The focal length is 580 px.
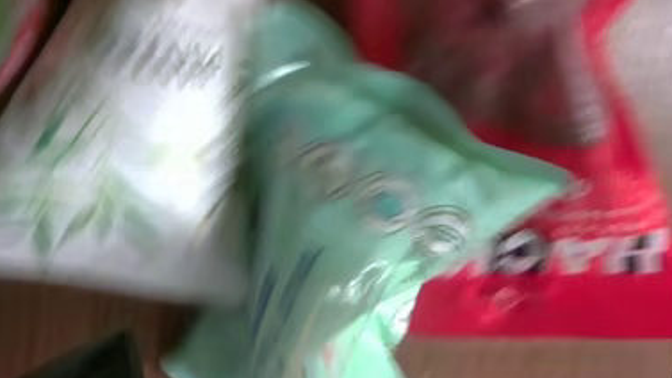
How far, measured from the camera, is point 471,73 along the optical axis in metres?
0.155

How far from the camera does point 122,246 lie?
15.6 centimetres

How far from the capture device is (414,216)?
0.139 m

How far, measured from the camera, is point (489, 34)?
153mm

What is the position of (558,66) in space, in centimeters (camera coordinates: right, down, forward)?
(6.2, -3.4, 15.3)

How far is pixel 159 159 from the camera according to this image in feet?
0.477

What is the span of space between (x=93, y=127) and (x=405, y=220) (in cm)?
7.5

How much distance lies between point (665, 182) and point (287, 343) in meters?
0.155

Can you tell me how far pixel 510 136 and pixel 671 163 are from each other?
9.1cm

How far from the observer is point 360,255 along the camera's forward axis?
0.456 ft

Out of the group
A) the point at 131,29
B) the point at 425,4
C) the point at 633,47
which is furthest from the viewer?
the point at 633,47

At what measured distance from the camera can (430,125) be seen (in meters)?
0.149

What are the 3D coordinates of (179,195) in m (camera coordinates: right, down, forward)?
(-0.039, 0.001, 0.152)

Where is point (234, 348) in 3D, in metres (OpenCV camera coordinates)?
(-0.028, 0.046, 0.175)

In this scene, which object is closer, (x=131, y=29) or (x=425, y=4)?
(x=131, y=29)

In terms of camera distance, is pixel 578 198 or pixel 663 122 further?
pixel 663 122

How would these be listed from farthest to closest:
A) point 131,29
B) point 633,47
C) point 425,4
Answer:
point 633,47, point 425,4, point 131,29

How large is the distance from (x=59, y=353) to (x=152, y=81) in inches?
4.13

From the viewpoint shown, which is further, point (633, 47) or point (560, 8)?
point (633, 47)

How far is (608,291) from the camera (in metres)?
0.174

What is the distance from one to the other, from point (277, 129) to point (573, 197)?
86 mm

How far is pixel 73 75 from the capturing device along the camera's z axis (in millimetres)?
135
